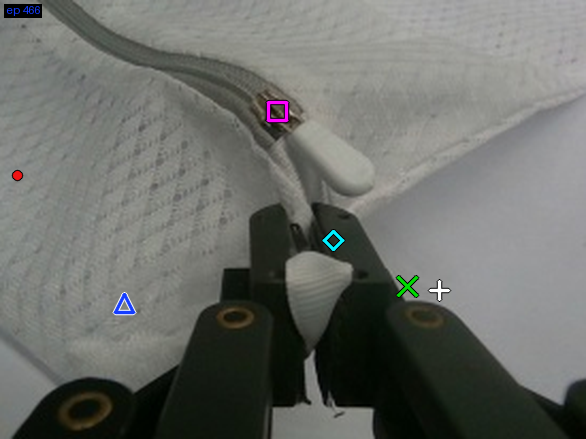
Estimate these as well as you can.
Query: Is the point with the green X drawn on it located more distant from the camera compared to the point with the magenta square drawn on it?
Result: yes
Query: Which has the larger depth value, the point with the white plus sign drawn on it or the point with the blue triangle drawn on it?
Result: The point with the white plus sign drawn on it.
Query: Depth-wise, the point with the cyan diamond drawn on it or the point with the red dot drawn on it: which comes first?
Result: It's the point with the cyan diamond drawn on it.
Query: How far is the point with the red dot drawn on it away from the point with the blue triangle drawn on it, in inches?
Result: roughly 2.4 inches
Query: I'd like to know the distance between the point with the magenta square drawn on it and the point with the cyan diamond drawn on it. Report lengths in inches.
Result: That's roughly 1.6 inches.
